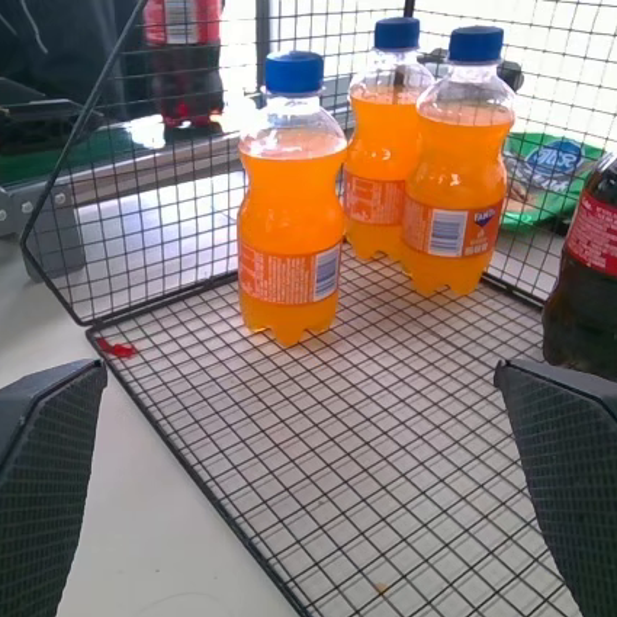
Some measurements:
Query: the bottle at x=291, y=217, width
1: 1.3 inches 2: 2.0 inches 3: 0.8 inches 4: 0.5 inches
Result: 2
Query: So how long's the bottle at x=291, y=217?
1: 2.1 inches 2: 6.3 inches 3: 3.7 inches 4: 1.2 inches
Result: 2
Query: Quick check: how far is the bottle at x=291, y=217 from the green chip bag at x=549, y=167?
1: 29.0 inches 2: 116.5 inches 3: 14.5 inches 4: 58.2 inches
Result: 3
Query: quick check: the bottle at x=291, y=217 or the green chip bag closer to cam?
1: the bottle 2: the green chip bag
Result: 1
